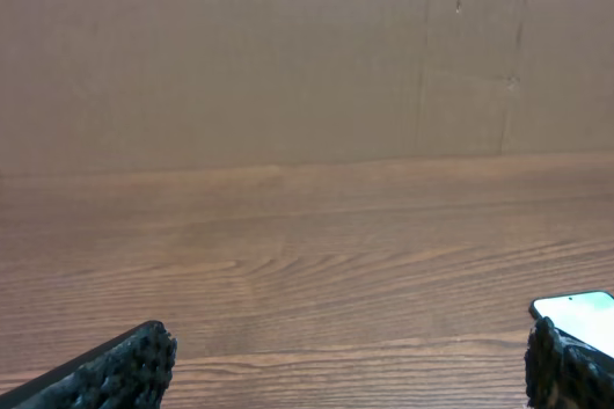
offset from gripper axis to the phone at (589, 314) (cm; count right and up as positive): [20, -15]
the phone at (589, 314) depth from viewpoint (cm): 32
